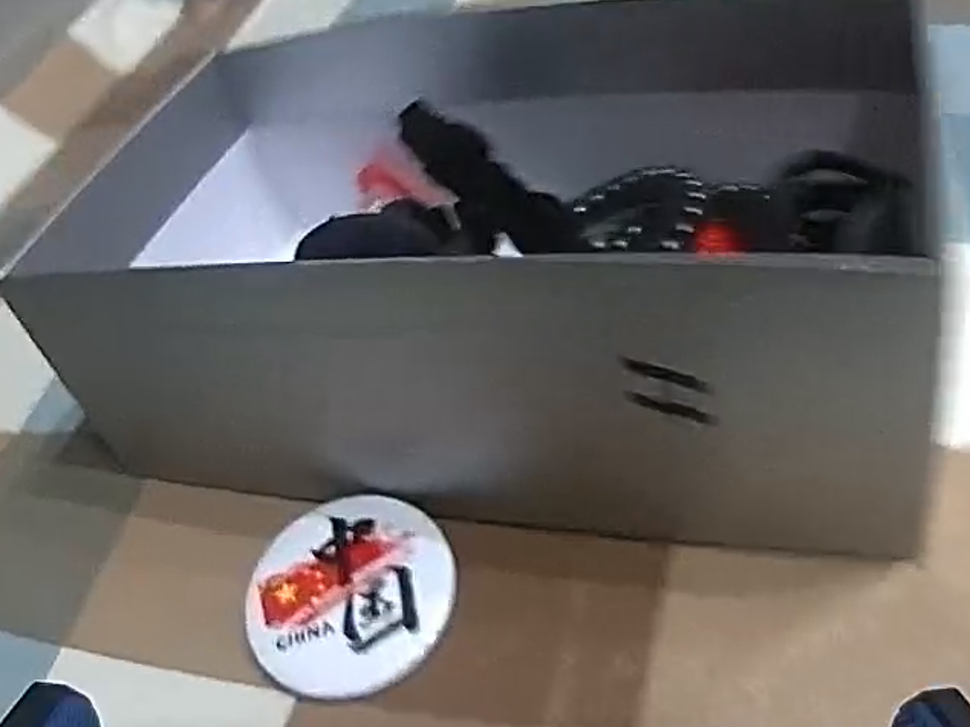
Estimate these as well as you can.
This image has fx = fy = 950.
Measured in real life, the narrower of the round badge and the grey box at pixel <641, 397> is the round badge.
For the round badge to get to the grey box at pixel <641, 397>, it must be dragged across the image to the right.
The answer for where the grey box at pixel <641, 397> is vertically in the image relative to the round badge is up.
